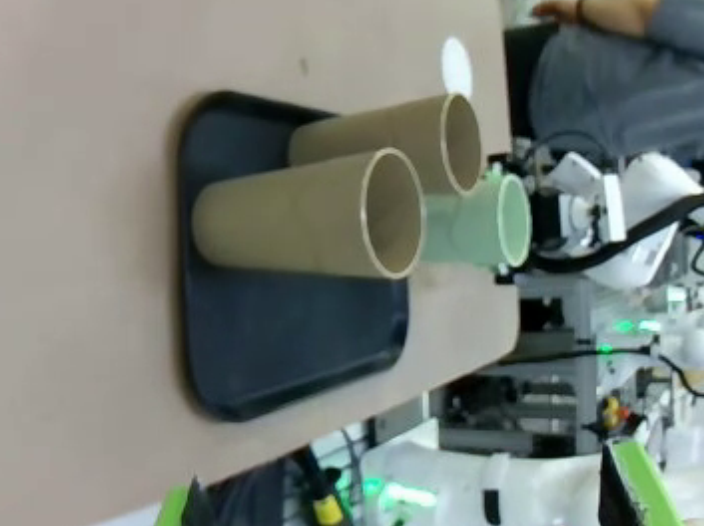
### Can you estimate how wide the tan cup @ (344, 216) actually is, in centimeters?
About 7.2 centimeters.

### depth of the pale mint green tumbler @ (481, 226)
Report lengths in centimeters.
About 65.3 centimeters.

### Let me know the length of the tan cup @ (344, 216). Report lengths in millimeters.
170 millimeters or so.

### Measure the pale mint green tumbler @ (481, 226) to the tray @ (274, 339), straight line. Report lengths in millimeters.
Somewhere around 211 millimeters.

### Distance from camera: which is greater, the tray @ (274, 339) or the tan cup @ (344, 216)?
The tray, by depth.

